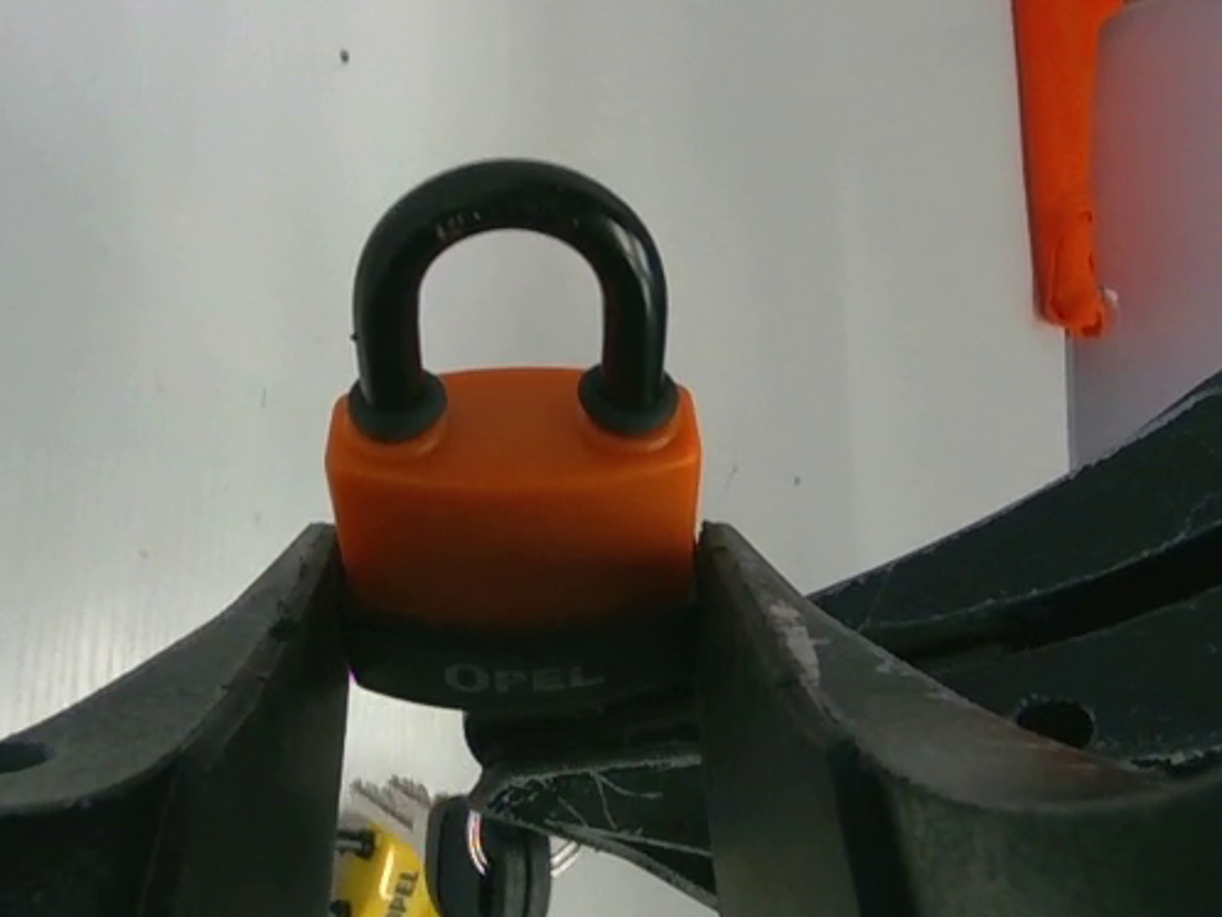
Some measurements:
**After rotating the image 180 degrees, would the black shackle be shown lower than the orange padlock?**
yes

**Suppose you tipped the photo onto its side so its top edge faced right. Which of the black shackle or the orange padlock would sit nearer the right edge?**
the black shackle

